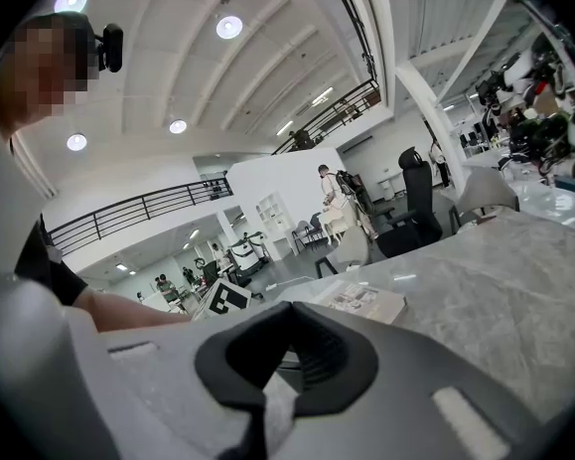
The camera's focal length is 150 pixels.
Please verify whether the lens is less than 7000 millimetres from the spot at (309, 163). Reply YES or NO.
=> YES
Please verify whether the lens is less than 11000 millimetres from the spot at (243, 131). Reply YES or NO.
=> YES
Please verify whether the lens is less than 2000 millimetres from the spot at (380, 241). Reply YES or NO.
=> YES
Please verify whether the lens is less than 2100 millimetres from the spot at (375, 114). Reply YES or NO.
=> NO
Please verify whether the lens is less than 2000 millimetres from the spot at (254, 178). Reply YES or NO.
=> NO
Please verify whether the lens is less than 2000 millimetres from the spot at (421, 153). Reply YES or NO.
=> NO
